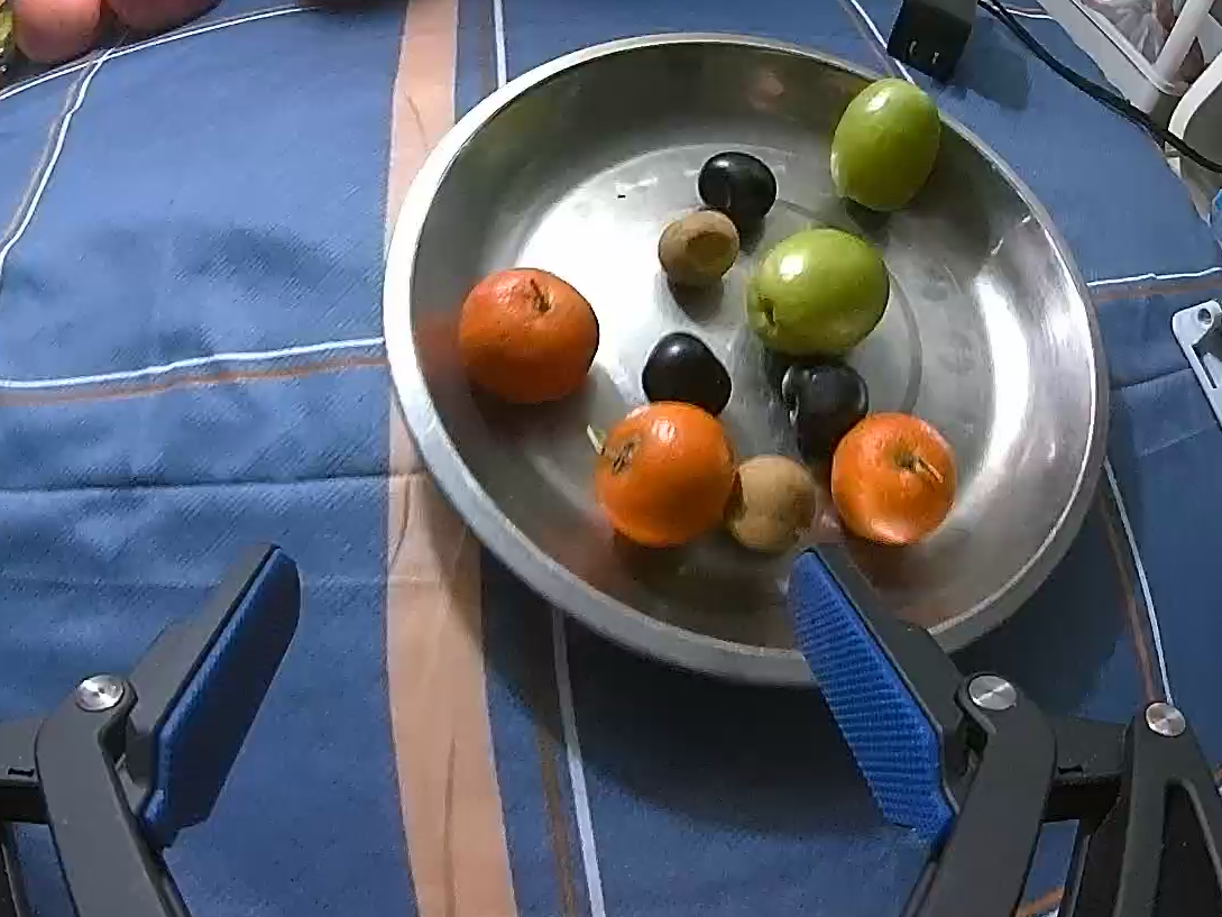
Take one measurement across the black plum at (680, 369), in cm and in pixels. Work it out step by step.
Real size: about 2.5 cm
Edge pixels: (646, 362), (730, 380)
Size in pixels = sqrt((730 - 646)^2 + (380 - 362)^2) = 86 px
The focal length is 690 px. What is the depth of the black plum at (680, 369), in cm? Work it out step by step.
Depth = focal length * real size / size in pixels = 690 * 2.5 / 86 = 20.1 cm
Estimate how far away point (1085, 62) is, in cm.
31.5
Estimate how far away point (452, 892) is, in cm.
13.7
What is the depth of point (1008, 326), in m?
0.207
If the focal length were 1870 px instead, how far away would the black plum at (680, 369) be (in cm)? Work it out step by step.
Depth = focal length * real size / size in pixels = 1870 * 2.5 / 86 = 54.4 cm
